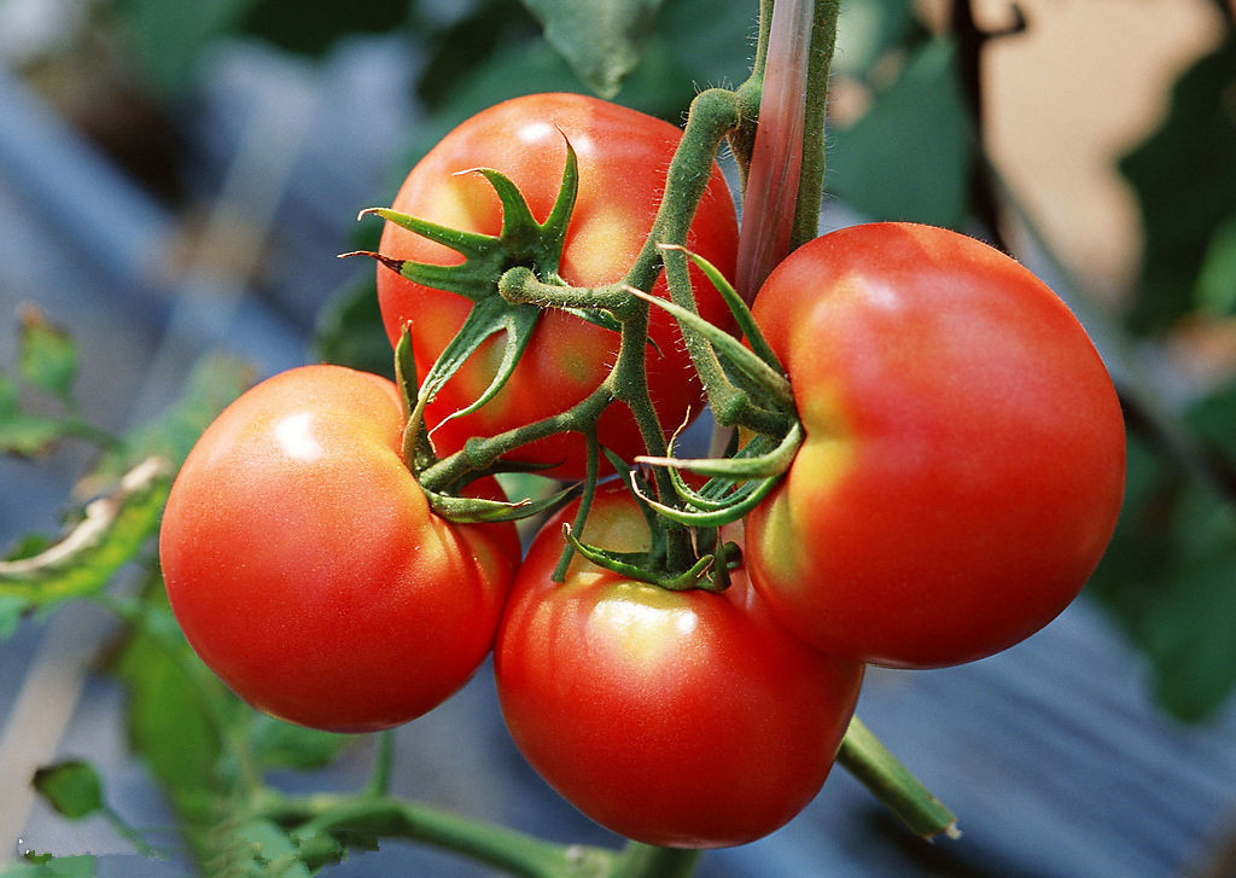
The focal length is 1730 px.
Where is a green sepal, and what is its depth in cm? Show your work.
Location: (729, 352)
Edges: (628, 288), (792, 399)
Span in pixels = sqrt((792 - 628)^2 + (399 - 288)^2) = 198 px
Physical span: about 3.4 cm
Distance = focal length * physical span / span in pixels = 1730 * 3.4 / 198 = 29.7 cm
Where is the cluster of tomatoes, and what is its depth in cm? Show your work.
Location: (599, 652)
Edges: (168, 563), (1118, 445)
Span in pixels = sqrt((1118 - 168)^2 + (563 - 445)^2) = 957 px
Physical span: about 18.0 cm
Distance = focal length * physical span / span in pixels = 1730 * 18.0 / 957 = 32.5 cm
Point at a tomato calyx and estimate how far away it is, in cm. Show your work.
Location: (487, 275)
Edges: (423, 405), (564, 138)
Span in pixels = sqrt((564 - 423)^2 + (405 - 138)^2) = 302 px
Physical span: about 5.7 cm
Distance = focal length * physical span / span in pixels = 1730 * 5.7 / 302 = 32.7 cm
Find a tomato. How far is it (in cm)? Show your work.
Location: (932, 449)
Edges: (917, 226), (943, 664)
Span in pixels = sqrt((943 - 917)^2 + (664 - 226)^2) = 439 px
Physical span: about 7.4 cm
Distance = focal length * physical span / span in pixels = 1730 * 7.4 / 439 = 29.2 cm
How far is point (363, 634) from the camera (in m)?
0.33
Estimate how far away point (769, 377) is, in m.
0.30
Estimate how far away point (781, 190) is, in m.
0.31
